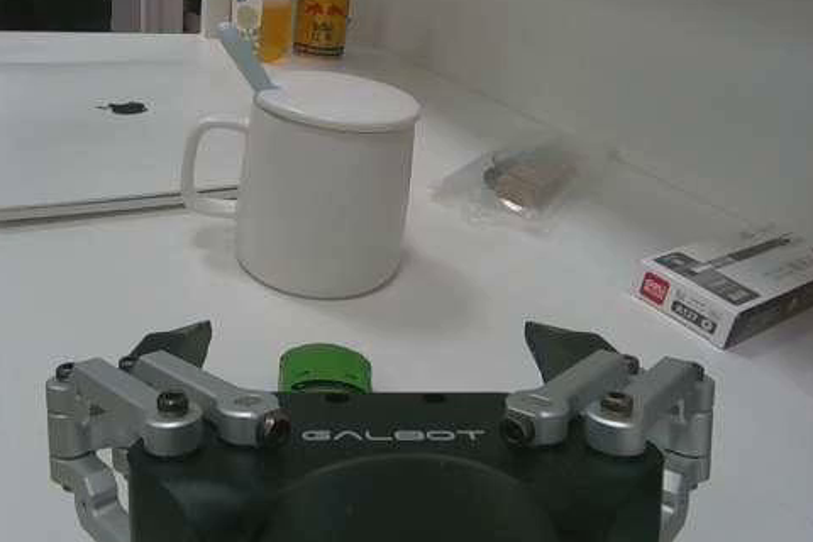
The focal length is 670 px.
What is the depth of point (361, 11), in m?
0.937
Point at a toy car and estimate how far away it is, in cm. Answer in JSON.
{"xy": [324, 368], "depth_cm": 25.4}
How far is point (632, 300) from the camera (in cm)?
37.0
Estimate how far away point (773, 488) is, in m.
0.252
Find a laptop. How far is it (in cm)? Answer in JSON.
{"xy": [100, 131], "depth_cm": 47.7}
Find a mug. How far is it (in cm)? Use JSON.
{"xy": [320, 183], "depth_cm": 31.2}
